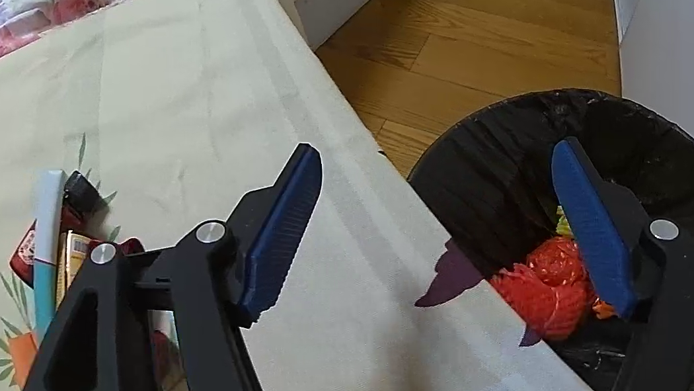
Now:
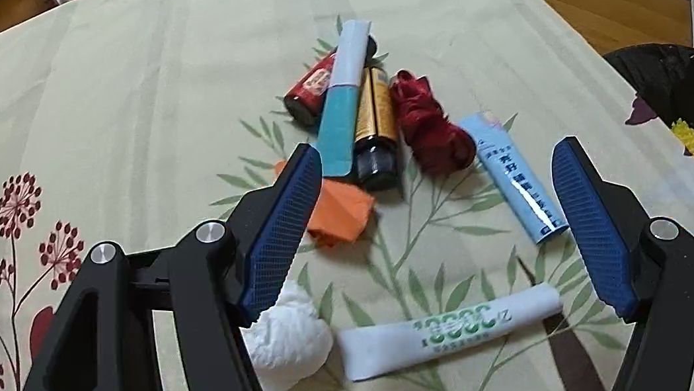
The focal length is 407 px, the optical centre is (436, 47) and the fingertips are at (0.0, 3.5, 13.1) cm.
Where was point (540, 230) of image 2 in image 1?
out of view
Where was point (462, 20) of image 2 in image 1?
[205, 132]
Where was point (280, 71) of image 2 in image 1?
[23, 217]
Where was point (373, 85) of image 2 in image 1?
[66, 260]
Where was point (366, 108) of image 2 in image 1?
[60, 292]
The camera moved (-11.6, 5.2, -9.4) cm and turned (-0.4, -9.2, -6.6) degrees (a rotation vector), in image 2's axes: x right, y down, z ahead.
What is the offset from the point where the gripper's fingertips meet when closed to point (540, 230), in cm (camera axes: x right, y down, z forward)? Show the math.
In image 1: out of view, so can't triangulate
Depth ≈ 16.9 cm
Right of the camera ≈ 4.8 cm
Down from the camera ≈ 8.4 cm
Offset = (right, down, depth) - fingertips = (4.8, 8.4, 16.9) - (0.0, 3.5, 13.1) = (4.8, 4.9, 3.8) cm
Between the fingers? no
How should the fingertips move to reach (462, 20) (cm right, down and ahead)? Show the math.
In image 1: (205, 132)
Lens distortion: too large to triangulate
Depth ≈ 30.3 cm
Right of the camera = (x - centre x) · depth / focal length = (462 - 436) · 30.3 / 407 = 1.9 cm
Down from the camera = (y - centre y) · depth / focal length = (20 - 47) · 30.3 / 407 = -2.0 cm
Offset = (right, down, depth) - fingertips = (1.9, -2.0, 30.3) - (0.0, 3.5, 13.1) = (1.9, -5.5, 17.2) cm
Between the fingers? no
